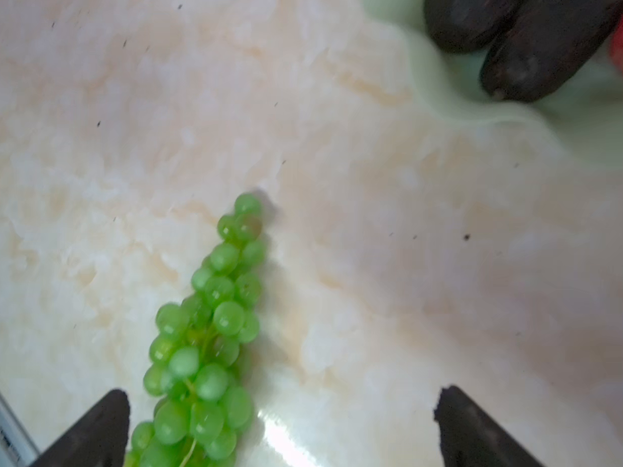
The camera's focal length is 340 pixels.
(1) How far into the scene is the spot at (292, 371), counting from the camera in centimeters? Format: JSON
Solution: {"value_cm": 23.0}
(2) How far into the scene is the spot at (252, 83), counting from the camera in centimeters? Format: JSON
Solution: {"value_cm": 26.3}
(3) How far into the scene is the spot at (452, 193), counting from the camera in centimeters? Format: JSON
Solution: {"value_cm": 23.0}
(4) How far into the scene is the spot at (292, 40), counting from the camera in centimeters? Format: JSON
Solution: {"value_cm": 26.3}
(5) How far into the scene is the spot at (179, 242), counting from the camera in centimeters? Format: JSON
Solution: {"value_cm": 25.4}
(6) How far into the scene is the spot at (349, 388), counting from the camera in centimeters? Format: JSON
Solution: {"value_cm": 22.3}
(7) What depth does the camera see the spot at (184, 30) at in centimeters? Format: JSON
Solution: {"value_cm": 28.1}
